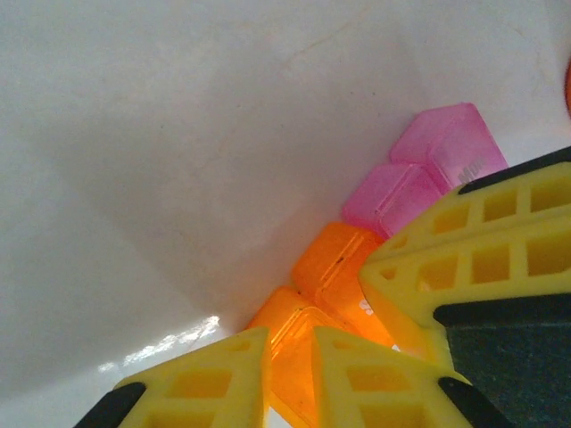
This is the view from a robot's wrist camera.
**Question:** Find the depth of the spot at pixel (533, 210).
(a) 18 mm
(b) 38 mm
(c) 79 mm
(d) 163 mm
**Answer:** c

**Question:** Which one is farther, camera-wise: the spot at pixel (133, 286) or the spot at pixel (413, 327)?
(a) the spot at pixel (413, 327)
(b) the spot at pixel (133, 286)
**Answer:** b

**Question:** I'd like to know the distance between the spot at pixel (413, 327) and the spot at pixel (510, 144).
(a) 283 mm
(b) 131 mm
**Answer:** b

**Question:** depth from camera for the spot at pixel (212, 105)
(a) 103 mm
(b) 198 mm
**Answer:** a

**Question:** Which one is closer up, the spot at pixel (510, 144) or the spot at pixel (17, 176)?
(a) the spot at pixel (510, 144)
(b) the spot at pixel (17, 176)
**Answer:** b

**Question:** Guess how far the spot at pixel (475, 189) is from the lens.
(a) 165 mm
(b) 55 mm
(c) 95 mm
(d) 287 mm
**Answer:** c

